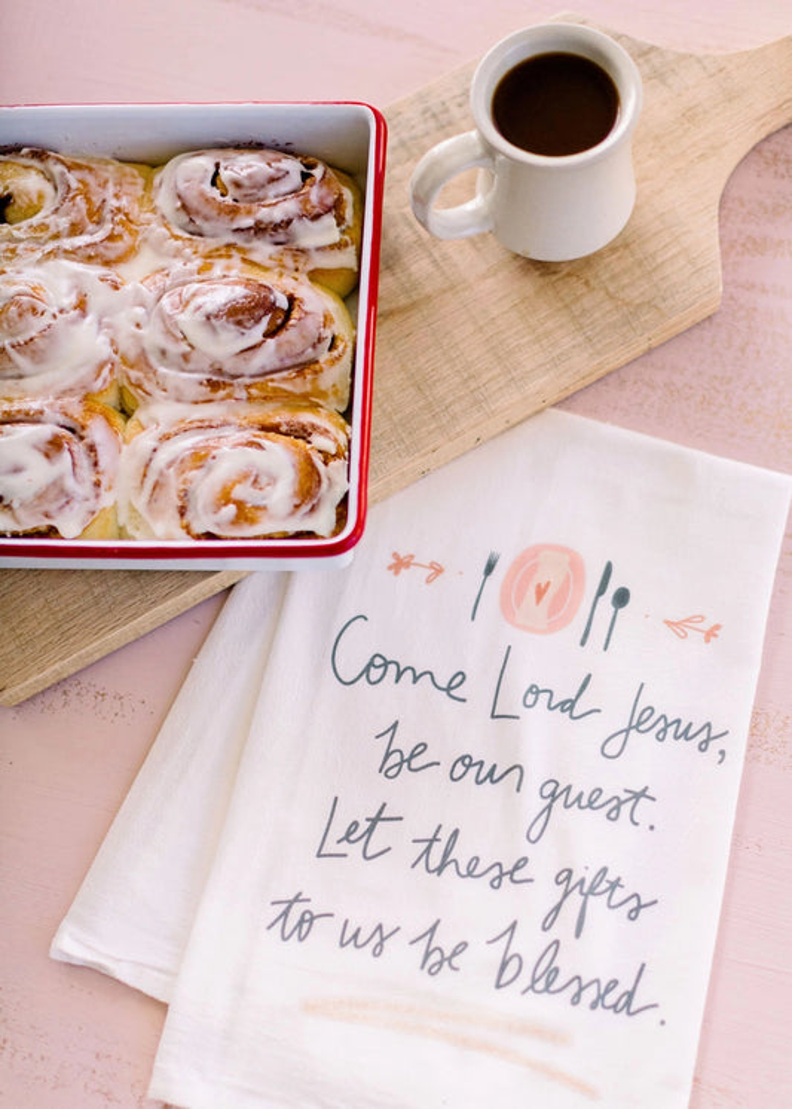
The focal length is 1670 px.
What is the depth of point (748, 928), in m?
0.899
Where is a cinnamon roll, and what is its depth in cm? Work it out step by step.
Location: (235, 338)
Endpoints: (119, 335), (351, 341)
Span in the image = sqrt((351 - 119)^2 + (341 - 335)^2) = 232 px
Real span ≈ 12.1 cm
Distance = focal length * real span / span in the image = 1670 * 12.1 / 232 = 87.1 cm
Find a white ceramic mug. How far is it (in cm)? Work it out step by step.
Location: (538, 180)
Endpoints: (464, 237), (621, 49)
Span in the image = sqrt((621 - 464)^2 + (237 - 49)^2) = 245 px
Real span ≈ 12.7 cm
Distance = focal length * real span / span in the image = 1670 * 12.7 / 245 = 86.6 cm
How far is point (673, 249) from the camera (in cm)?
93.8
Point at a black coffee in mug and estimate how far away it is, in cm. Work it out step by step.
Location: (554, 104)
Endpoints: (492, 109), (617, 100)
Span in the image = sqrt((617 - 492)^2 + (109 - 100)^2) = 125 px
Real span ≈ 6.6 cm
Distance = focal length * real span / span in the image = 1670 * 6.6 / 125 = 88.2 cm
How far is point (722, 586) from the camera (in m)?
0.926
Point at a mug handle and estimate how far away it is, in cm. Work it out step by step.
Location: (440, 177)
Endpoints: (448, 238), (455, 136)
Span in the image = sqrt((455 - 448)^2 + (238 - 136)^2) = 102 px
Real span ≈ 5.4 cm
Distance = focal length * real span / span in the image = 1670 * 5.4 / 102 = 88.4 cm
